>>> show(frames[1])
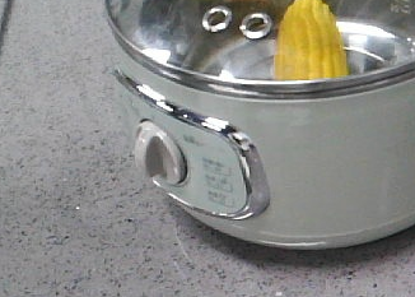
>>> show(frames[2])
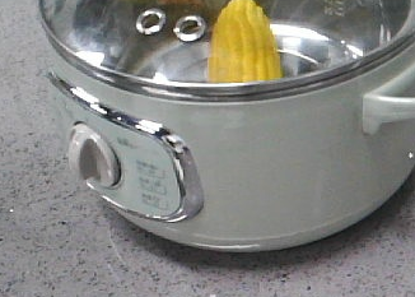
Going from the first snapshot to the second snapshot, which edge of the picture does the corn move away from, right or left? right
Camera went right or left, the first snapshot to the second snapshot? right
